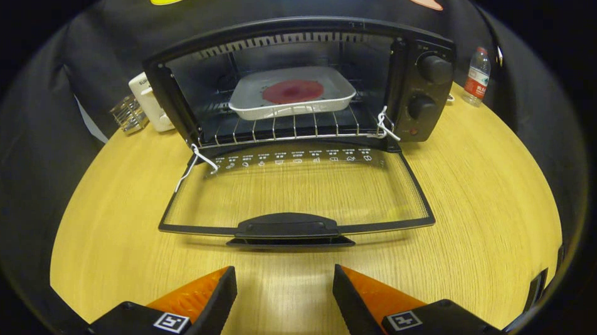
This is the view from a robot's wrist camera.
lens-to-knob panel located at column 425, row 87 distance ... 0.181 meters.
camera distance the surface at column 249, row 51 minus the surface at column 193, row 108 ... 0.143 meters.
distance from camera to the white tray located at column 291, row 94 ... 0.233 meters.
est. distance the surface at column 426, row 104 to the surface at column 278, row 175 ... 0.199 meters.
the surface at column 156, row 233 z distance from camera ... 0.198 meters.
